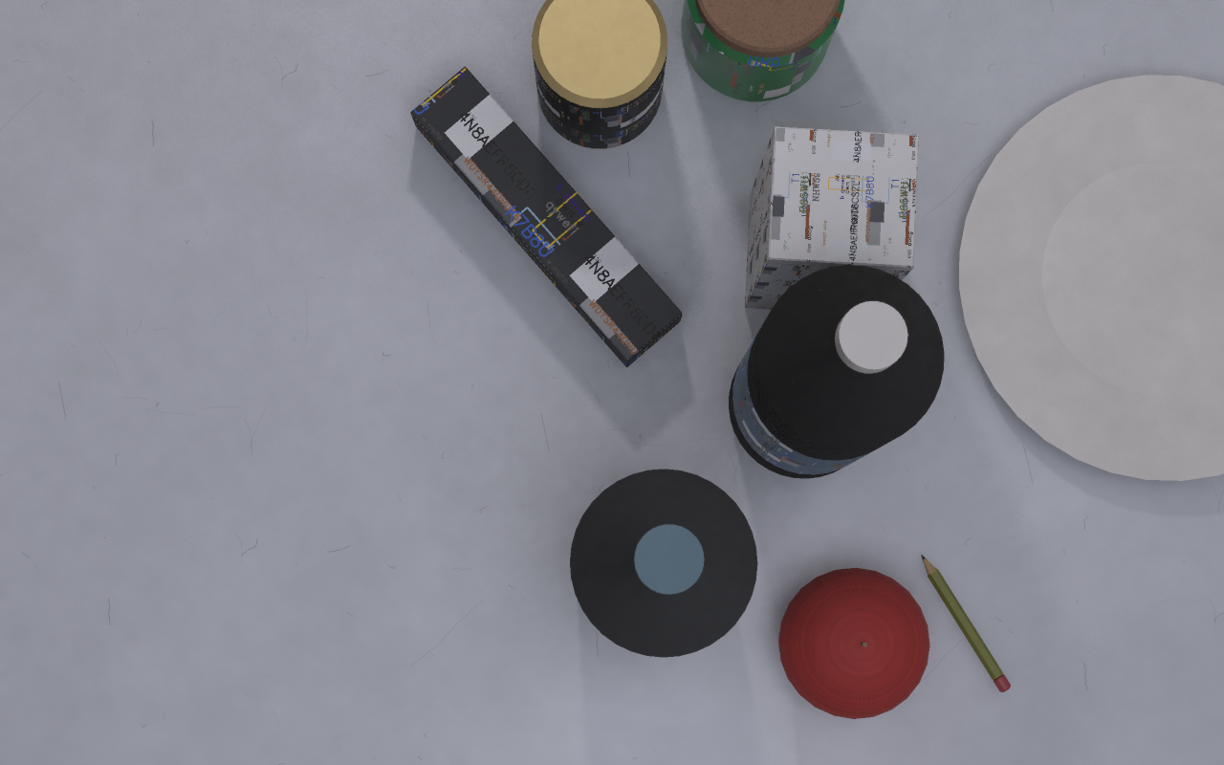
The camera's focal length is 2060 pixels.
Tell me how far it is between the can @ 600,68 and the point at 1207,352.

39.7 centimetres

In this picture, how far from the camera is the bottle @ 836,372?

92.4 centimetres

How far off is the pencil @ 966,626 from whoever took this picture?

118.5 centimetres

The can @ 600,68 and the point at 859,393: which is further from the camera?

the can @ 600,68

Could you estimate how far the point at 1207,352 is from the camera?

120.6 centimetres

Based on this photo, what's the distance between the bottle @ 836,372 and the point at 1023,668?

34.3 centimetres

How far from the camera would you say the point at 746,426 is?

112.6 centimetres

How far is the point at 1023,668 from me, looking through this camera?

118.9 centimetres

